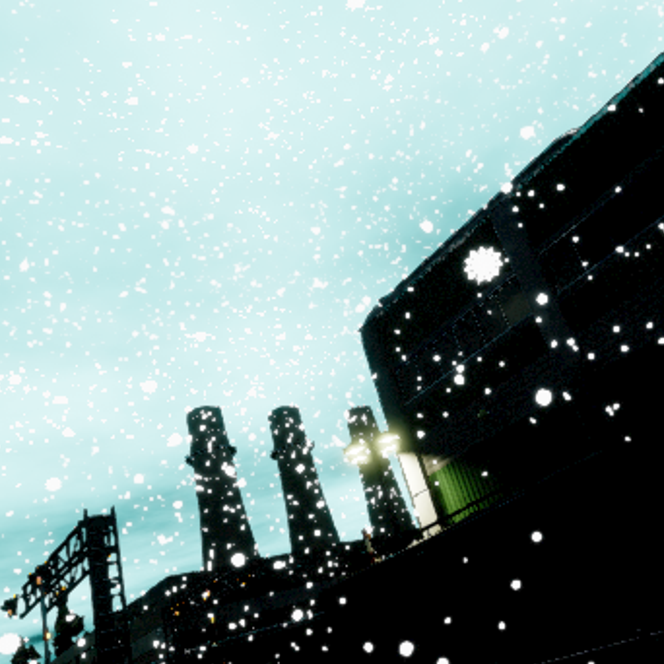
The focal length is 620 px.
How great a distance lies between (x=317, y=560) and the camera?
46647 millimetres

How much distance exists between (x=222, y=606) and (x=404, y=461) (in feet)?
78.8

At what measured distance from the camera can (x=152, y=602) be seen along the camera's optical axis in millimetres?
42203

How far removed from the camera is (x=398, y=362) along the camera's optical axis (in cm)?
2495

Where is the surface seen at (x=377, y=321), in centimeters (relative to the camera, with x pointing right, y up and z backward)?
(214, 39, -2624)

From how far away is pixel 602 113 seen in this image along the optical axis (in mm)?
18183

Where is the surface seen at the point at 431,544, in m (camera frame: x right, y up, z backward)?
(2.66, -5.46, -15.52)

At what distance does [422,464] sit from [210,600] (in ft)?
53.7

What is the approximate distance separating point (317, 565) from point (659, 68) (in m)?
40.2

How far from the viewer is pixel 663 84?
1677 centimetres

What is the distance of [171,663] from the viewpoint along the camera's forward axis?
37.6m

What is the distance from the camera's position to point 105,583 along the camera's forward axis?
19.5 m

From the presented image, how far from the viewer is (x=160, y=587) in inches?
1631

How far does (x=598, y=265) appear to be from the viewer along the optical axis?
707 inches

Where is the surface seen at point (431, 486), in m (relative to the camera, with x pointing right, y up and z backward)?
(3.91, -5.85, -22.88)

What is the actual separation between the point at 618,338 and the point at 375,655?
1138 centimetres
